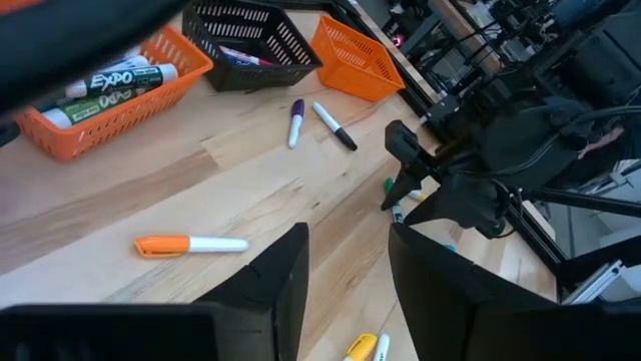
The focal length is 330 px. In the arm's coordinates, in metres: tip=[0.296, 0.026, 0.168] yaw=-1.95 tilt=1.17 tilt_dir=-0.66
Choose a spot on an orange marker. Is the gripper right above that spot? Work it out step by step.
Orange marker: pixel (154, 246)
Spot straight below the gripper: (194, 359)
Offset right in the image ≈ -0.051 m
Offset up in the image ≈ 0.067 m
Image right, in the arm's axes = (cos(yaw), sin(yaw)) = (cos(-1.95), sin(-1.95)) = (-0.370, -0.929)
Image up, in the arm's axes = (-sin(yaw), cos(yaw)) = (0.929, -0.370)
Move = offset right * image right + offset up * image up = -0.051 * (-0.370, -0.929) + 0.067 * (0.929, -0.370) = (0.081, 0.023) m
New position = tip + move = (0.296, 0.026) + (0.081, 0.023) = (0.377, 0.049) m
Length of the move = sqrt(0.081^2 + 0.023^2) = 0.084 m
Lined up (within 0.02 m)? 0.084 >= 0.02, so no
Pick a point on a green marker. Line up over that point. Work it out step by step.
Green marker: pixel (395, 209)
Spot straight below the gripper: (194, 359)
Offset right in the image ≈ 0.215 m
Offset up in the image ≈ 0.216 m
Image right, in the arm's axes = (cos(yaw), sin(yaw)) = (cos(-1.95), sin(-1.95)) = (-0.370, -0.929)
Image up, in the arm's axes = (-sin(yaw), cos(yaw)) = (0.929, -0.370)
Move = offset right * image right + offset up * image up = 0.215 * (-0.370, -0.929) + 0.216 * (0.929, -0.370) = (0.121, -0.280) m
New position = tip + move = (0.296, 0.026) + (0.121, -0.280) = (0.417, -0.254) m
Length of the move = sqrt(0.121^2 + (-0.280)^2) = 0.305 m
Lined up before moving (within 0.02 m)? 0.305 >= 0.02, so no
